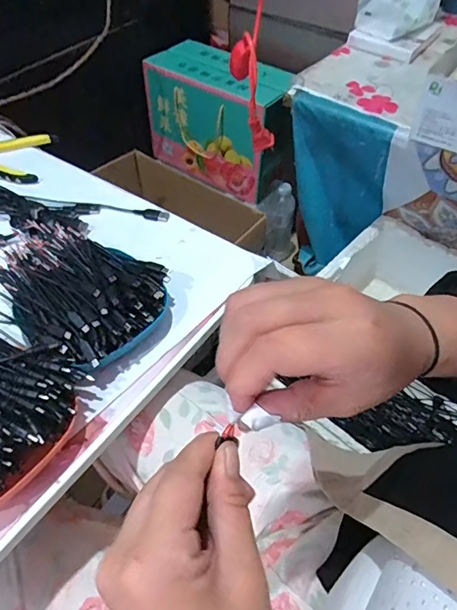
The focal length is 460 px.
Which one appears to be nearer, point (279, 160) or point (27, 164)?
point (27, 164)

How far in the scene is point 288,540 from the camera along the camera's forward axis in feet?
1.37

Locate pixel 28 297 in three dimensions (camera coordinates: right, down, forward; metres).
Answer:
(-0.197, -0.008, 0.453)

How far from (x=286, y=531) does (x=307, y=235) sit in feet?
2.11

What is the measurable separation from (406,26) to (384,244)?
39.1 cm

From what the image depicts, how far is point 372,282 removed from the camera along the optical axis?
960mm

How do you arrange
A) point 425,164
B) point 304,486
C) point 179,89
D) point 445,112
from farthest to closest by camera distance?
point 179,89 > point 425,164 > point 445,112 > point 304,486

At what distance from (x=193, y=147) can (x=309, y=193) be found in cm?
32.9

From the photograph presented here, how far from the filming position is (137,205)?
61.3cm

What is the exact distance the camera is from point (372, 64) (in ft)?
2.72

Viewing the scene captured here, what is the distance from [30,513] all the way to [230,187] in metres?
0.85

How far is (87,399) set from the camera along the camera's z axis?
42.8cm

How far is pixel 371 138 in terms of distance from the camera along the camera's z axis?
73.3 cm

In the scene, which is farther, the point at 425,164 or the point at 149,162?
the point at 149,162

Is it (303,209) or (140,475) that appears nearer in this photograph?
(140,475)

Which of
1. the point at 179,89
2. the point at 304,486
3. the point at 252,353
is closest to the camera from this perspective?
the point at 252,353

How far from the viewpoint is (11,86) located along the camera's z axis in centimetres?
76.7

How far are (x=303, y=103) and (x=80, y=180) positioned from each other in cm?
38.6

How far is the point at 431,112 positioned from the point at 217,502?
0.64m

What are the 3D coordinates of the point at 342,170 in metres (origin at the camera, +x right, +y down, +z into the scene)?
(0.205, -0.242, 0.832)

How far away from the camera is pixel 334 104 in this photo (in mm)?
752

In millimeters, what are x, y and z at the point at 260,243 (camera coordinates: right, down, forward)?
(60, -115, 859)

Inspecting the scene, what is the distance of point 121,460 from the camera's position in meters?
0.47
